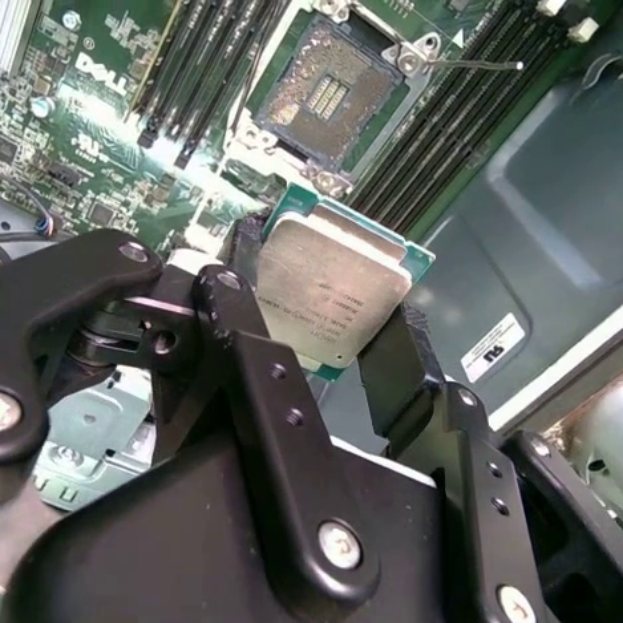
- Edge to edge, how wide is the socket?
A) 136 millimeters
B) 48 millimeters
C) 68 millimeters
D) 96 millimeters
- B
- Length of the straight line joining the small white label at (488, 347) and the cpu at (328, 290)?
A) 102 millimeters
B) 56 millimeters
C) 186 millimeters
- A
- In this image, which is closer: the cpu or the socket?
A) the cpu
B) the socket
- A
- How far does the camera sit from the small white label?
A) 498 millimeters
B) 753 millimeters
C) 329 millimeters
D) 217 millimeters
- D
